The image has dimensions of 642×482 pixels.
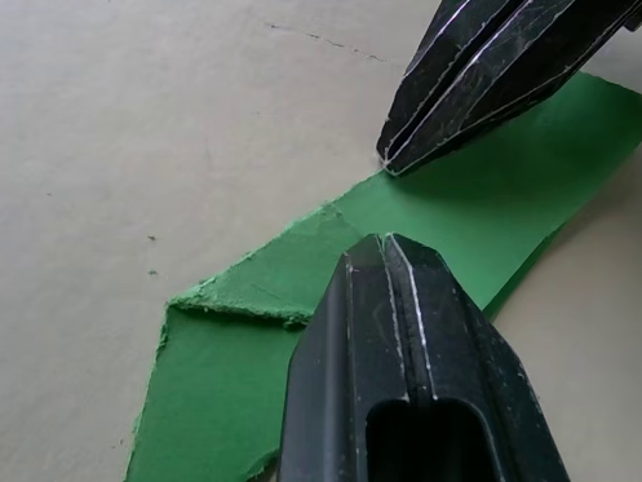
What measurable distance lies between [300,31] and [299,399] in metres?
0.104

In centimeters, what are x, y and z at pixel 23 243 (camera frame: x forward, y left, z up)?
(10.1, 5.8, 0.0)

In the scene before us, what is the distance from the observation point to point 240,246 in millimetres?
105

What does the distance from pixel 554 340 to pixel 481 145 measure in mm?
48

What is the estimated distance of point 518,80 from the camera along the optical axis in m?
0.095

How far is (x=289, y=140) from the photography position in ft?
0.389

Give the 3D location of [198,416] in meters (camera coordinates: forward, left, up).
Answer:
(0.087, 0.021, -0.029)

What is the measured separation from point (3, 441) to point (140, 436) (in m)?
0.022

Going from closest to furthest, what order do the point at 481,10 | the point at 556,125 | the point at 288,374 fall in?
the point at 288,374
the point at 481,10
the point at 556,125

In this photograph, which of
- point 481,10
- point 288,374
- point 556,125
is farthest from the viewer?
point 556,125

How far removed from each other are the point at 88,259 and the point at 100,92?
1.67 inches

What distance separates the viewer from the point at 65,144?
0.112 meters

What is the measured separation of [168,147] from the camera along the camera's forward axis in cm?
11.4

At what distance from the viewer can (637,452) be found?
0.329 ft

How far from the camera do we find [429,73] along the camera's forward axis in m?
0.106

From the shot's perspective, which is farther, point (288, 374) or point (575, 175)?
point (575, 175)

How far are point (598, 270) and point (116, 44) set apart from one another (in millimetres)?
128

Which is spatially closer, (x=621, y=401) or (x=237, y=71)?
(x=621, y=401)

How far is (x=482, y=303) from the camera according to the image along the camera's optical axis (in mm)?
102

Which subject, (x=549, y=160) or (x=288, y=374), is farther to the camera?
(x=549, y=160)

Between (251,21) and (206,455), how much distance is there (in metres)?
0.106

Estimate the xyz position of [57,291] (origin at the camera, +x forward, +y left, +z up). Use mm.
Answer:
(98, 50, -9)

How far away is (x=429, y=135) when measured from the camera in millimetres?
106
